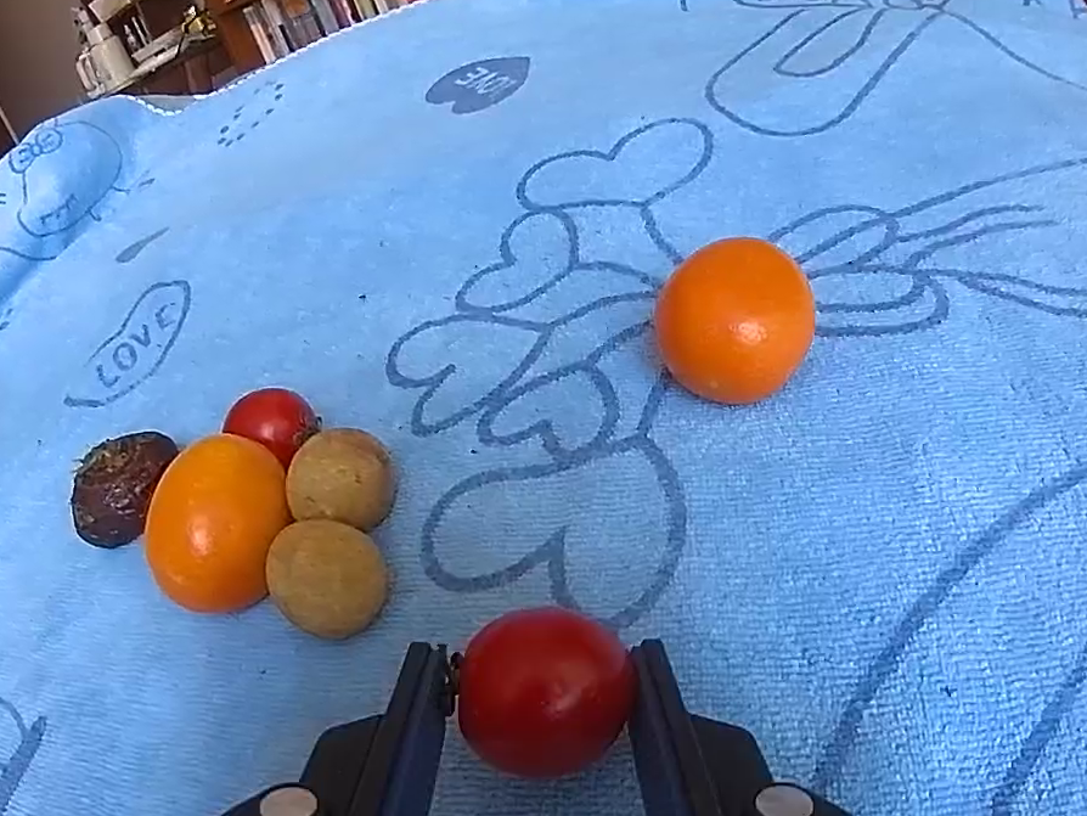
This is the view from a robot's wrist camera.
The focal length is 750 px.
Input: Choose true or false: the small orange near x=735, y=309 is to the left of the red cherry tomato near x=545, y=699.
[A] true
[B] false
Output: B
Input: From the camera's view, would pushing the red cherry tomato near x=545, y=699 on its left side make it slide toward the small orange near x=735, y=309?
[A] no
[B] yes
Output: B
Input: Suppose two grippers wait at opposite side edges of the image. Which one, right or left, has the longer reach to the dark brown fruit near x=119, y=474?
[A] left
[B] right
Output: B
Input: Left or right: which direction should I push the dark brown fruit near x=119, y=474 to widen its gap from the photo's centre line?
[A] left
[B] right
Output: A
